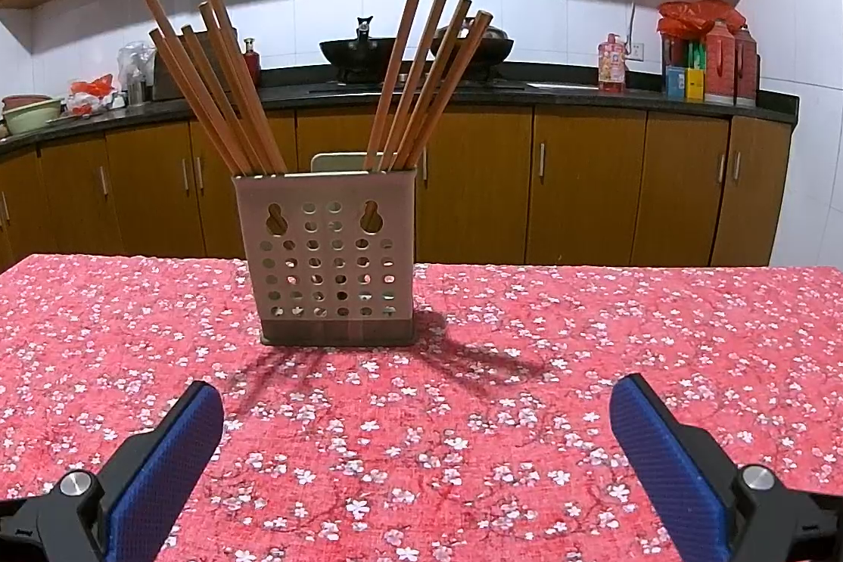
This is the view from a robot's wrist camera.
1. Would a ruler show the perforated utensil holder as wider than 83 mm?
Yes.
2. closer to camera: the red flowered cloth at [424, 539] or the chopstick at [399, 130]?
The red flowered cloth.
